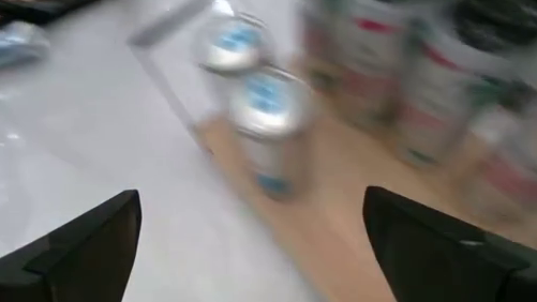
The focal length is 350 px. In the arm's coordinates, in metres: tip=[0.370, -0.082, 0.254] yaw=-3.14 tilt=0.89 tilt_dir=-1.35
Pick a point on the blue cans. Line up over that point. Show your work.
Blue cans: pixel (259, 109)
Where the gripper would land: (299, 298)
Offset right in the image: about -0.004 m
Offset up in the image: about 0.091 m
Image right, in the arm's axes = (cos(yaw), sin(yaw)) = (cos(-3.14), sin(-3.14)) = (-1.000, -0.002)
Image up, in the arm's axes = (-sin(yaw), cos(yaw)) = (0.002, -1.000)
Move = offset right * image right + offset up * image up = -0.004 * (-1.000, -0.002) + 0.091 * (0.002, -1.000) = (0.004, -0.091) m
New position = tip + move = (0.370, -0.082) + (0.004, -0.091) = (0.374, -0.173) m
Length of the move = sqrt(0.004^2 + (-0.091)^2) = 0.091 m
Lined up to begin with (within 0.02 m)? 0.091 >= 0.02, so no
